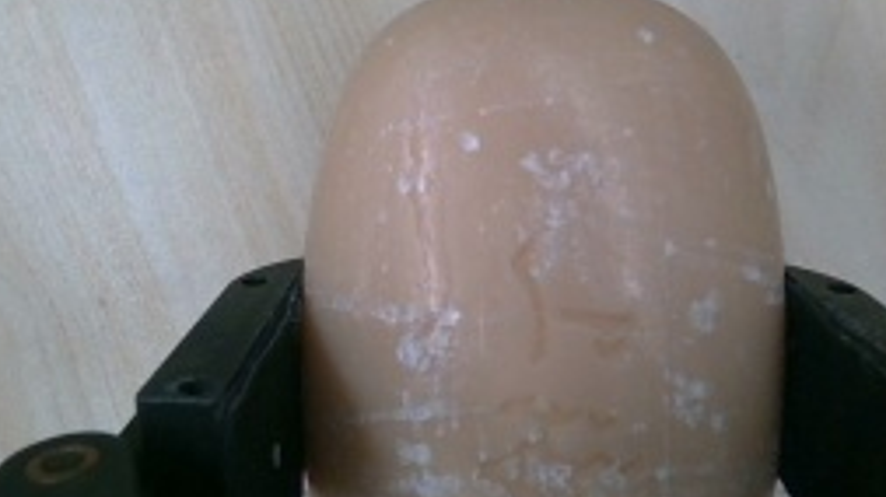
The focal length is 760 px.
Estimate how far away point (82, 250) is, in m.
0.148
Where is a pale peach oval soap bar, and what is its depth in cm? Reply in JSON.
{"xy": [541, 341], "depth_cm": 6.9}
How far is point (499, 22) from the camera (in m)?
0.075
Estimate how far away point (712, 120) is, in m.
0.074
